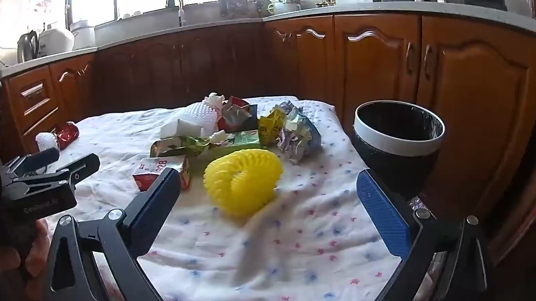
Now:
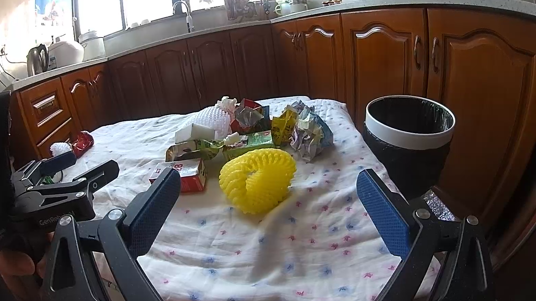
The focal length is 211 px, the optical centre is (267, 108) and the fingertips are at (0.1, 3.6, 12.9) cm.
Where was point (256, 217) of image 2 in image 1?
[241, 219]
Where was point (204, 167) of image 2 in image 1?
[188, 165]
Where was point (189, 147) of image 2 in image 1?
[174, 144]
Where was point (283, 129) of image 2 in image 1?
[270, 129]
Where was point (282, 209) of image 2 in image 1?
[268, 212]
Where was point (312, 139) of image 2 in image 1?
[300, 141]
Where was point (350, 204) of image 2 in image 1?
[336, 208]
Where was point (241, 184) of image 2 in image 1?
[226, 184]
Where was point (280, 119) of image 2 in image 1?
[268, 118]
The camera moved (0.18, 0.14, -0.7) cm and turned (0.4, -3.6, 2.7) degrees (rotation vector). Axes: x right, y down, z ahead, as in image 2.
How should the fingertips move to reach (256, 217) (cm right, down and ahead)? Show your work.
Match in image 1: (241, 219)
Lens distortion: too large to triangulate
Estimated depth ≈ 22.4 cm
Right of the camera ≈ -1.2 cm
Down from the camera ≈ 12.9 cm
Offset = (right, down, depth) − fingertips = (-1.2, 12.9, 22.4) − (0.1, 3.6, 12.9) = (-1.3, 9.3, 9.5) cm
Is that point where the fingertips would close? no
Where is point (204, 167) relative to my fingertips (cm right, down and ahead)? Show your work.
Match in image 1: (188, 165)
Lens distortion: small
Corrected for the turn = (188, 165) rotated by (-0.4, 3.6, -2.7) degrees = (205, 169)
Parallax in y = 169 − 167 = 2 px, too small to triangulate
Estimated depth ≈ 31.0 cm
Right of the camera ≈ -9.9 cm
Down from the camera ≈ 9.2 cm
Offset = (right, down, depth) − fingertips = (-9.9, 9.2, 31.0) − (0.1, 3.6, 12.9) = (-10.0, 5.6, 18.1) cm
Is that point where the fingertips would close? no
